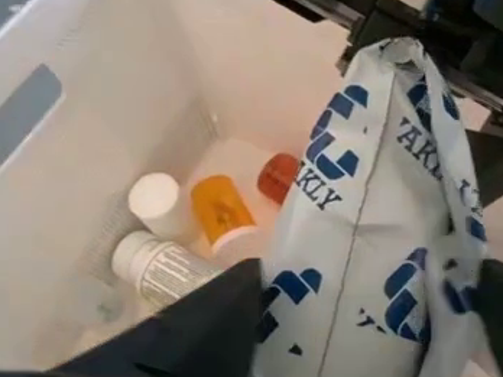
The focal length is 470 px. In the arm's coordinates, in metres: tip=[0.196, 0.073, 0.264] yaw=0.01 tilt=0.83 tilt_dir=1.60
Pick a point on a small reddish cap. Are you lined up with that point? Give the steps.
Small reddish cap: pixel (276, 175)
Where the gripper would land, going straight down: (356, 280)
Error right in the image: about -0.049 m
Error up in the image: about 0.173 m
Image right, in the arm's axes = (cos(yaw), sin(yaw)) = (cos(0.01), sin(0.01)) = (1.000, 0.010)
Image up, in the arm's axes = (-sin(yaw), cos(yaw)) = (-0.010, 1.000)
Move = error right * image right + error up * image up = -0.049 * (1.000, 0.010) + 0.173 * (-0.010, 1.000) = (-0.051, 0.173) m
New position = tip + move = (0.196, 0.073) + (-0.051, 0.173) = (0.145, 0.246) m
Distance to move = sqrt((-0.051)^2 + 0.173^2) = 0.180 m
Lined up (within 0.02 m)? 0.180 >= 0.02, so no
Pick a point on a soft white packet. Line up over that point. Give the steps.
Soft white packet: pixel (375, 267)
Where the gripper would land, going straight down: (356, 280)
Error right in the image: about 0.003 m
Error up in the image: about 0.000 m
Image right, in the arm's axes = (cos(yaw), sin(yaw)) = (cos(0.01), sin(0.01)) = (1.000, 0.010)
Image up, in the arm's axes = (-sin(yaw), cos(yaw)) = (-0.010, 1.000)
Move = error right * image right + error up * image up = 0.003 * (1.000, 0.010) + 0.000 * (-0.010, 1.000) = (0.003, 0.000) m
New position = tip + move = (0.196, 0.073) + (0.003, 0.000) = (0.199, 0.073) m
Distance to move = sqrt(0.003^2 + 0.000^2) = 0.003 m
Lined up before moving (within 0.02 m)? 0.003 < 0.02, so yes
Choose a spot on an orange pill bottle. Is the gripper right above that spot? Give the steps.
Orange pill bottle: pixel (221, 208)
Where the gripper would land, going straight down: (356, 280)
Error right in the image: about -0.097 m
Error up in the image: about 0.144 m
Image right, in the arm's axes = (cos(yaw), sin(yaw)) = (cos(0.01), sin(0.01)) = (1.000, 0.010)
Image up, in the arm's axes = (-sin(yaw), cos(yaw)) = (-0.010, 1.000)
Move = error right * image right + error up * image up = -0.097 * (1.000, 0.010) + 0.144 * (-0.010, 1.000) = (-0.098, 0.143) m
New position = tip + move = (0.196, 0.073) + (-0.098, 0.143) = (0.098, 0.216) m
Distance to move = sqrt((-0.098)^2 + 0.143^2) = 0.173 m
Lined up (within 0.02 m)? 0.173 >= 0.02, so no
